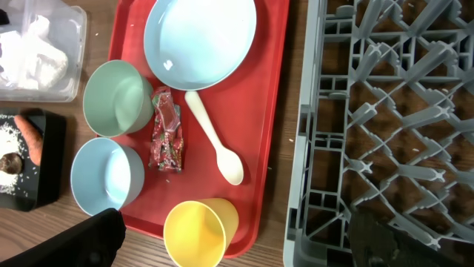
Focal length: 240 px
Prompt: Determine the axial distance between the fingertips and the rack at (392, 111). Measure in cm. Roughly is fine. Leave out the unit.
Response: 20

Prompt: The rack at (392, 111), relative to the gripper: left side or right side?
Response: right

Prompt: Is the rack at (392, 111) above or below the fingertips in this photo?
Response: above

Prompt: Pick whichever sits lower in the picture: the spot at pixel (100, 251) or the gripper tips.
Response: the spot at pixel (100, 251)

